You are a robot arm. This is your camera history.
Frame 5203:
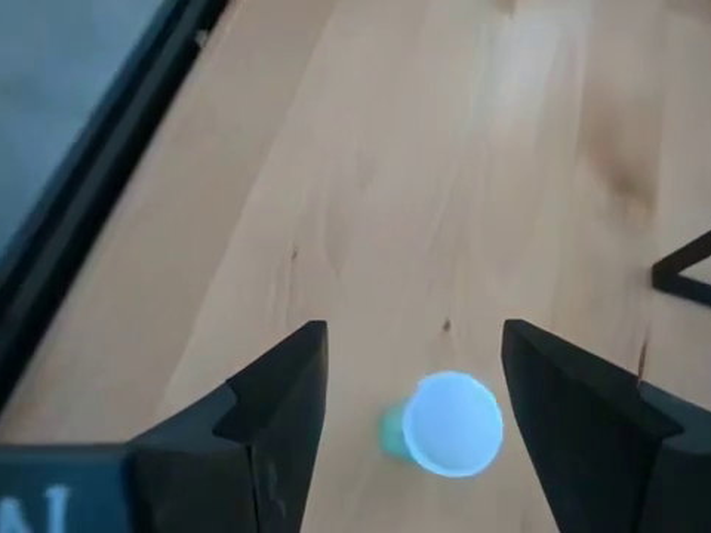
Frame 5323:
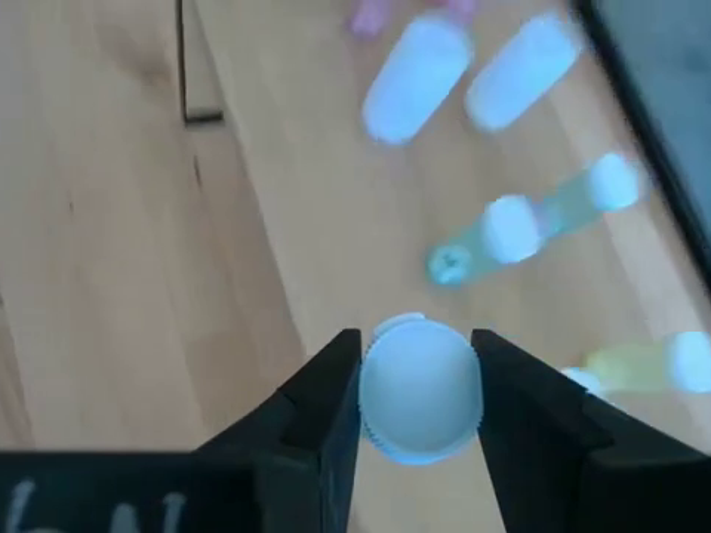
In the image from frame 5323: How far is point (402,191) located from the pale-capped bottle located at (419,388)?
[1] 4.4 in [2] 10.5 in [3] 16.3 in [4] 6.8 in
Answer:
4
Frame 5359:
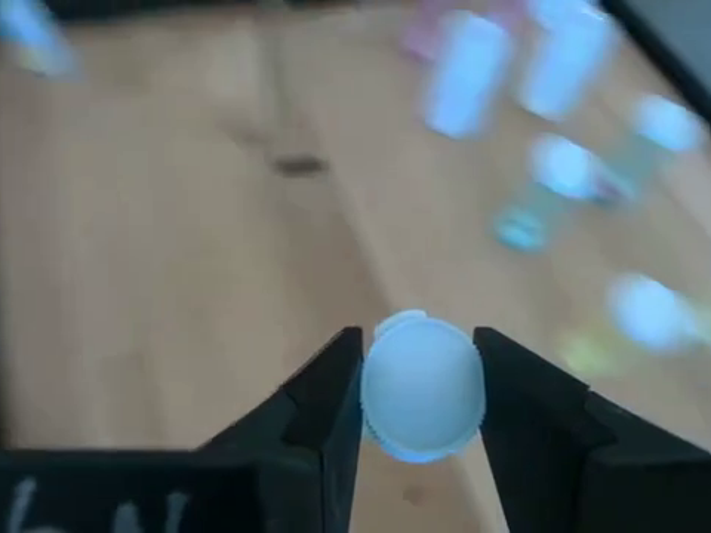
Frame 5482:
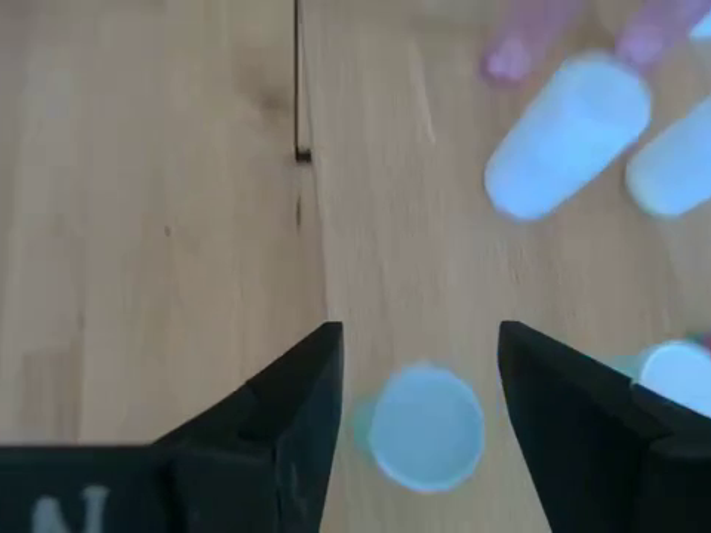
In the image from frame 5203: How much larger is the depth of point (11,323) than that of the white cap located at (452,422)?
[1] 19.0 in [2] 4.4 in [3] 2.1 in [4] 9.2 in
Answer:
3
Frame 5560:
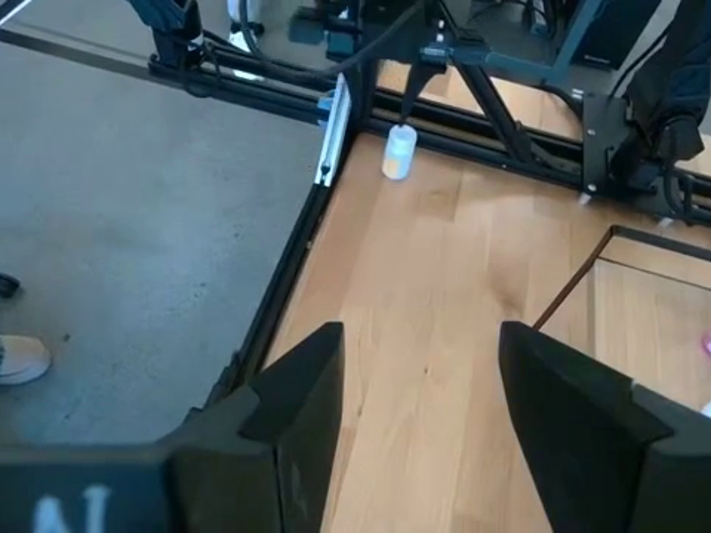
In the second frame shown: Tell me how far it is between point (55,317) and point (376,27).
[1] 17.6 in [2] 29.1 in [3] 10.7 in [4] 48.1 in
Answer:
3
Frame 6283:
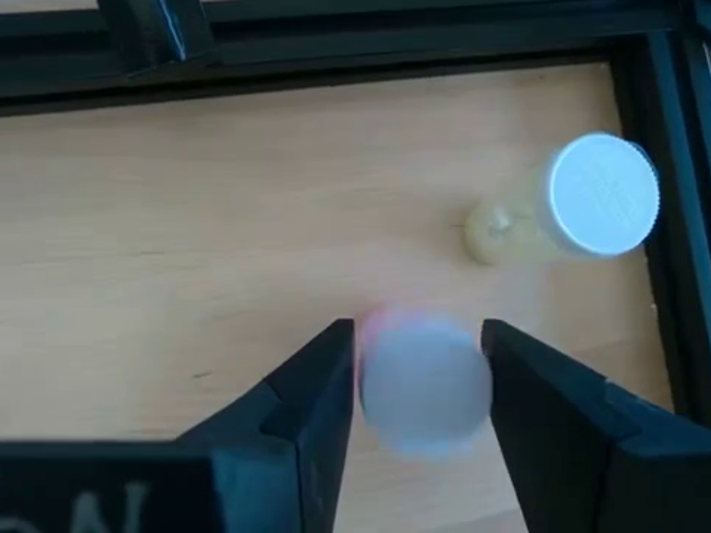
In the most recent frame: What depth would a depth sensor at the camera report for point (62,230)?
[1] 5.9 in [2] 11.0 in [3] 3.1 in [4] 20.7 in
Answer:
1
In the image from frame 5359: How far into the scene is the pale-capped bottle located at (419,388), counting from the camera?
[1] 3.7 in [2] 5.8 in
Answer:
1
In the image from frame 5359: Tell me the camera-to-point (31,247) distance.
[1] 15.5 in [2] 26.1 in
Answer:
1
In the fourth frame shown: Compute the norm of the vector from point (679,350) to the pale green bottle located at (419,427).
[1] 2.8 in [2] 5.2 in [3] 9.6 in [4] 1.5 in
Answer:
1
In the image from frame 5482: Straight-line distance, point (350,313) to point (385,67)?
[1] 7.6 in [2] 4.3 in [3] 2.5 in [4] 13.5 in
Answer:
2
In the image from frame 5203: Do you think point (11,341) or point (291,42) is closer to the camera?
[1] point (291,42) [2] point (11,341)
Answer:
2
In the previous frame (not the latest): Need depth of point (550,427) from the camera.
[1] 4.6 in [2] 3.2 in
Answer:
2
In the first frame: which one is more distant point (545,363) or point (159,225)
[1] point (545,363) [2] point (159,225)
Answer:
2
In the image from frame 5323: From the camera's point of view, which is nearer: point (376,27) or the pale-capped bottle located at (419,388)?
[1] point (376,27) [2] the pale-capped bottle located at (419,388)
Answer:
2
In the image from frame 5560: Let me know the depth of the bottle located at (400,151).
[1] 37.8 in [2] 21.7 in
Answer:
2
